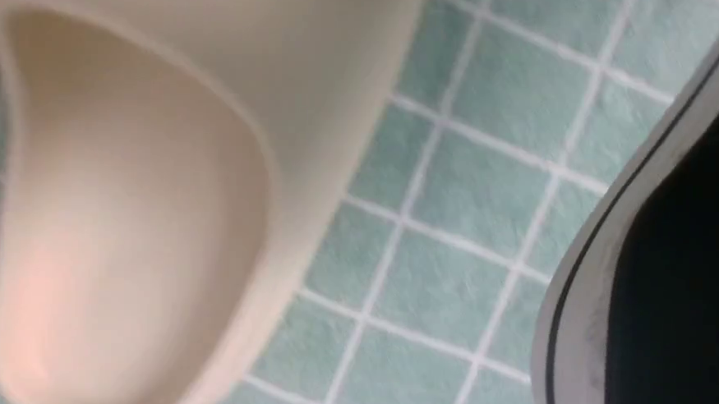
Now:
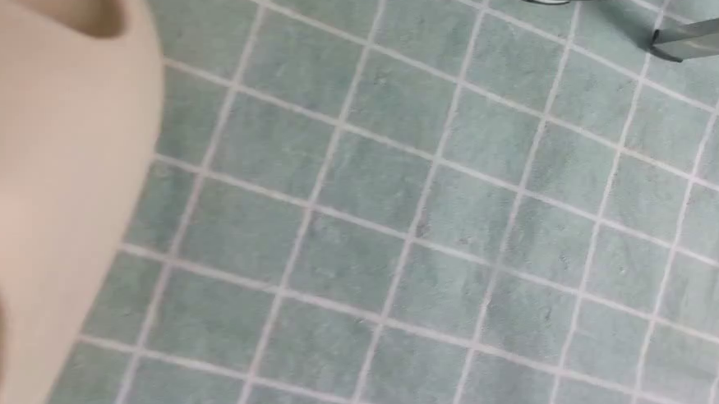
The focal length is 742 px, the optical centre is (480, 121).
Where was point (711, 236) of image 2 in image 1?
out of view
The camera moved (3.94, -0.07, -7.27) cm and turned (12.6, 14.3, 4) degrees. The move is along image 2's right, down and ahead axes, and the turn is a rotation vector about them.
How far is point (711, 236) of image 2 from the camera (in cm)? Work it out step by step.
In image 1: out of view, so can't triangulate
Estimated depth ≈ 40.6 cm
